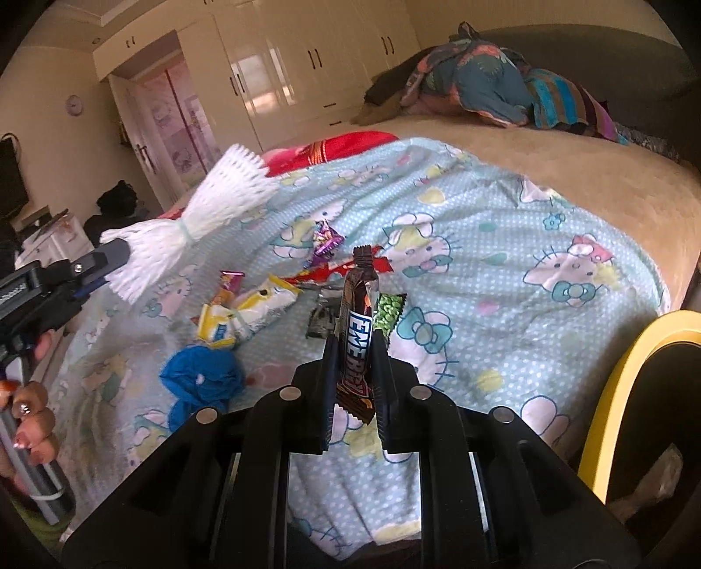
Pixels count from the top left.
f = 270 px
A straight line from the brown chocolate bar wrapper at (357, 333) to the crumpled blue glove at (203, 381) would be 150 millimetres long.
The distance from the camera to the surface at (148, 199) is 1962 millimetres.
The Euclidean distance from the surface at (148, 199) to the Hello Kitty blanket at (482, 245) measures 2770 millimetres.
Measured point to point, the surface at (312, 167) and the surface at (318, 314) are 437 millimetres apart.
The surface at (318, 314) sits 213 millimetres from the camera.
